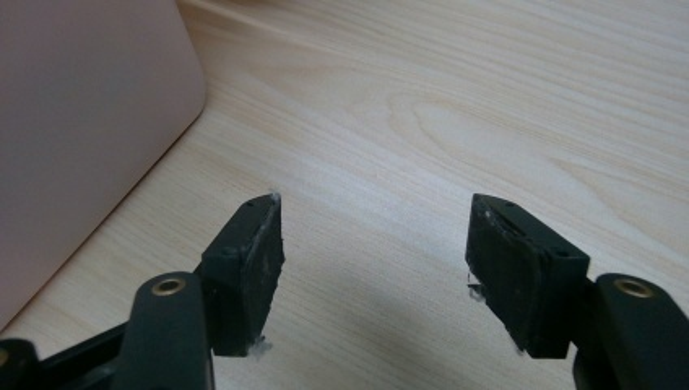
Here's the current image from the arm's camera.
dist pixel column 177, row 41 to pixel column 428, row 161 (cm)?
11.5 centimetres

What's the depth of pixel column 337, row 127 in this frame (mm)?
169 millimetres

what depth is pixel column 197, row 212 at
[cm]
14.7 centimetres

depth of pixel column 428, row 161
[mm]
162 millimetres

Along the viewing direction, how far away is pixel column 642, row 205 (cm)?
15.5 centimetres

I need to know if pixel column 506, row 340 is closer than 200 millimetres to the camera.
yep

